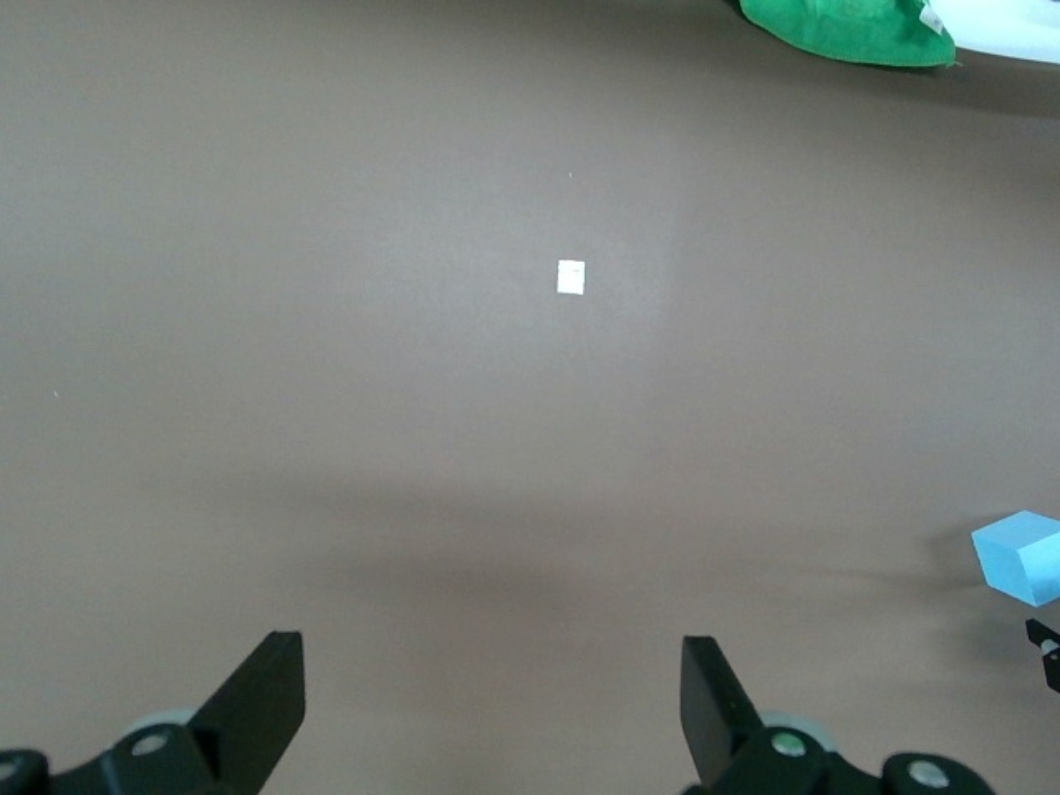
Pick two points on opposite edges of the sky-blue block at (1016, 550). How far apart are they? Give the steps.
Real span ~ 8.2 cm
Opposite edges: (1016, 514), (1016, 597)
Span in the image = 597 - 514 = 83 px
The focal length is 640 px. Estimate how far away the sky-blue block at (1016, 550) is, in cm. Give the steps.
Distance from the camera = focal length * real span / span in the image = 640 * 8.2 / 83 = 63.2 cm
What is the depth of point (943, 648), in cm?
65.3
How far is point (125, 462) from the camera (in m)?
0.583
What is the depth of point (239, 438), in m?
0.588
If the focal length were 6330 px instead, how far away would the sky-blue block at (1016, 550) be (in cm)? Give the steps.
Distance from the camera = focal length * real span / span in the image = 6330 * 8.2 / 83 = 625.4 cm
